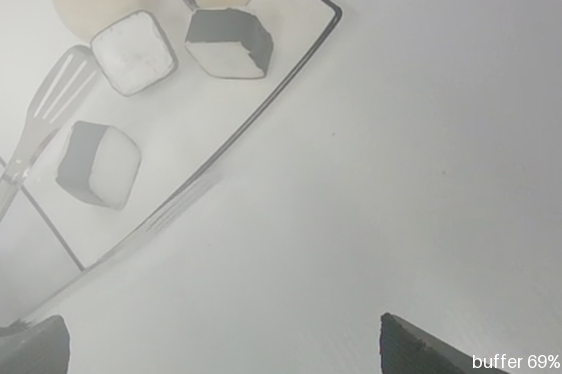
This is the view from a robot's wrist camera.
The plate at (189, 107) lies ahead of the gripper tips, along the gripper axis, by 8.4 in.
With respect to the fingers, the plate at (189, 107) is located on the left.
